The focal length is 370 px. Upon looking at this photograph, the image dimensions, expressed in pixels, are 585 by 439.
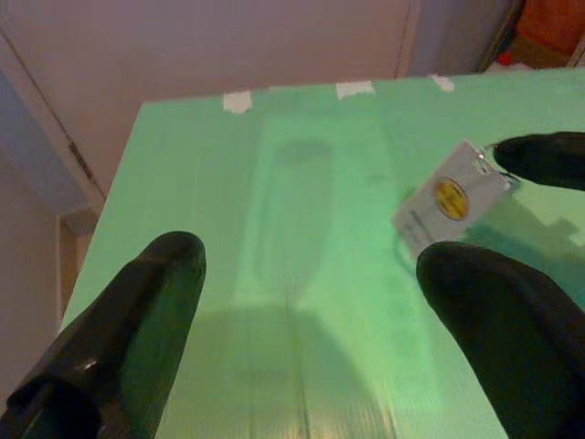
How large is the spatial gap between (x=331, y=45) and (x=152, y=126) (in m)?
0.583

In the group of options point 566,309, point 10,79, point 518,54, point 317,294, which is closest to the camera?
point 566,309

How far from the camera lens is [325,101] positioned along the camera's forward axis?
0.418 metres

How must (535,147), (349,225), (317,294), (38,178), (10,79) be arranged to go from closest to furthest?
(535,147)
(317,294)
(349,225)
(10,79)
(38,178)

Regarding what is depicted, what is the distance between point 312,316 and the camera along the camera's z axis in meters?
0.249

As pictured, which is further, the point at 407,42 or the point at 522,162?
the point at 407,42

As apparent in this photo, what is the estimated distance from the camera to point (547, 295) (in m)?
0.067

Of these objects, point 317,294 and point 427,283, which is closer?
point 427,283

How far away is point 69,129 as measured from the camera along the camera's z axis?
76.4 centimetres

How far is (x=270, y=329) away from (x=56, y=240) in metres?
0.813

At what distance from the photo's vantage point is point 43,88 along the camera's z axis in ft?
2.267

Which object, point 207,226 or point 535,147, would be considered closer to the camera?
point 535,147

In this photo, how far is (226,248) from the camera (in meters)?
0.288

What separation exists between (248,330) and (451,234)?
0.146m

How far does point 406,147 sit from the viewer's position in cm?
36.3

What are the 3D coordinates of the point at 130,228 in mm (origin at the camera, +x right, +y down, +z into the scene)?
(-137, 7, 305)

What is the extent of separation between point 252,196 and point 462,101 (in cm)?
26.9

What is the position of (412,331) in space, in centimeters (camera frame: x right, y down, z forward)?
(7.5, 7.2, 23.9)

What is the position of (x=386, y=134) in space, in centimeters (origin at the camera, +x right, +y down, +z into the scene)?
(9.2, -8.7, 37.6)

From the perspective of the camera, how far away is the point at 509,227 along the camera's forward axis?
295 mm

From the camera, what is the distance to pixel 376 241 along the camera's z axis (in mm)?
288

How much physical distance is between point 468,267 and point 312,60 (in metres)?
0.853

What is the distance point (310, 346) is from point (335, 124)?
0.239 m
